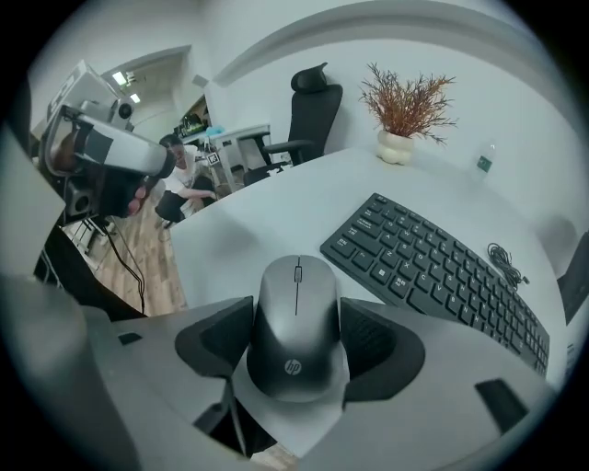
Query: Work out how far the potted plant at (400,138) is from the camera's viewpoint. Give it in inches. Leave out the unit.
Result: 10.3
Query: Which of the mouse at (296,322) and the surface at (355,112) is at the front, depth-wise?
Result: mouse at (296,322)
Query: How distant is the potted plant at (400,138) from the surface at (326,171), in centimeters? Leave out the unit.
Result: 23.4
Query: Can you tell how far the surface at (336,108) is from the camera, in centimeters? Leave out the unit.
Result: 57.8
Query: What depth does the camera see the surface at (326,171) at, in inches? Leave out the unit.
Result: 10.9
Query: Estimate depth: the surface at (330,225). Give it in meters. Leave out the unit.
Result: 0.167
